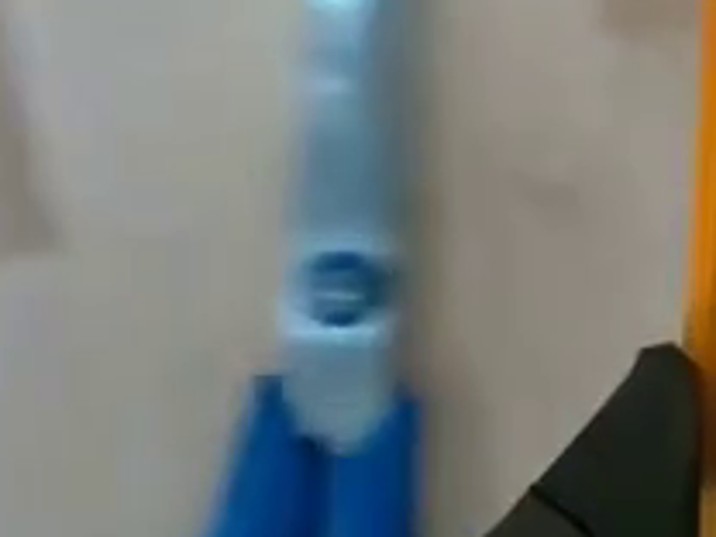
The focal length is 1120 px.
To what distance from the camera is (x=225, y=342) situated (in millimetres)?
171

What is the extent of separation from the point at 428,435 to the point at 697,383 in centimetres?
7.8

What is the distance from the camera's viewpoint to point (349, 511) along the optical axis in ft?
0.543

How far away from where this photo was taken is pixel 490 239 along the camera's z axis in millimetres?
159

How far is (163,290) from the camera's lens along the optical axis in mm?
172

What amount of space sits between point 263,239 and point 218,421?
28 millimetres

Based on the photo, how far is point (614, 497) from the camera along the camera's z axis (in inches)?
2.85

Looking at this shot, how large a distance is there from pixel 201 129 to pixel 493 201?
4.2 cm

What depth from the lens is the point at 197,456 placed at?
0.176 meters

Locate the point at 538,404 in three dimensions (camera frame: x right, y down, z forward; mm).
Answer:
(26, 20, 161)

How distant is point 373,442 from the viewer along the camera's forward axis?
0.541ft

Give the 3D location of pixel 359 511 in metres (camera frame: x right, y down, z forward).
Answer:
(0.001, 0.034, 0.165)

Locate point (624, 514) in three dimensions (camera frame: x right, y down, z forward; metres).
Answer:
(0.017, 0.016, 0.069)

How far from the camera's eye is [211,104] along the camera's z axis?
0.164 meters

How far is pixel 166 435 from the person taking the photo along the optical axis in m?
0.177
